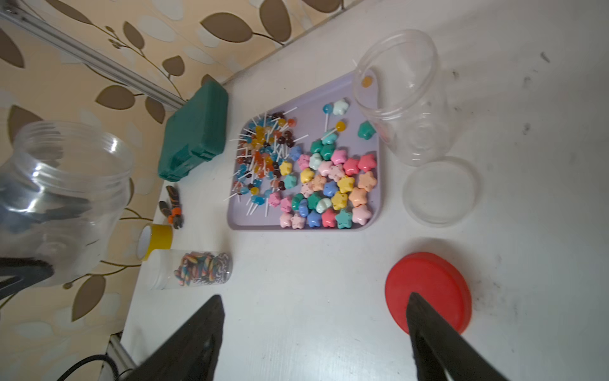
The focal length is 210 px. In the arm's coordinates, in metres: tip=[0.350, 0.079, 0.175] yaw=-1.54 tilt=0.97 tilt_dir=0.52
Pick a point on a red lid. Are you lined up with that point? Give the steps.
Red lid: at (423, 274)
Going straight down, the gripper lands at: (394, 288)
Offset right in the picture ≈ 0.027 m
Offset up in the picture ≈ 0.012 m
Picture right, in the arm's axes = (cos(yaw), sin(yaw)) = (cos(-1.54), sin(-1.54)) = (0.031, -1.000)
Picture up, in the arm's axes = (-sin(yaw), cos(yaw)) = (1.000, 0.031)
Move = offset right * picture right + offset up * picture up = 0.027 * (0.031, -1.000) + 0.012 * (1.000, 0.031) = (0.013, -0.027) m
Target = tip + move = (0.350, 0.079) + (0.013, -0.027) = (0.363, 0.052) m
Distance to move = sqrt(0.013^2 + (-0.027)^2) = 0.030 m
Lined up (within 0.02 m)? 0.030 >= 0.02, so no
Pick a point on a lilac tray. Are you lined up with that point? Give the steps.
Lilac tray: at (309, 116)
Going straight down, the gripper lands at: (394, 288)
Offset right in the picture ≈ -0.113 m
Offset up in the picture ≈ 0.243 m
Picture right, in the arm's axes = (cos(yaw), sin(yaw)) = (cos(-1.54), sin(-1.54)) = (0.031, -1.000)
Picture up, in the arm's axes = (-sin(yaw), cos(yaw)) = (1.000, 0.031)
Move = offset right * picture right + offset up * picture up = -0.113 * (0.031, -1.000) + 0.243 * (1.000, 0.031) = (0.239, 0.121) m
Target = tip + move = (0.350, 0.079) + (0.239, 0.121) = (0.589, 0.200) m
Distance to move = sqrt(0.239^2 + 0.121^2) = 0.268 m
Lined up (within 0.02 m)? 0.268 >= 0.02, so no
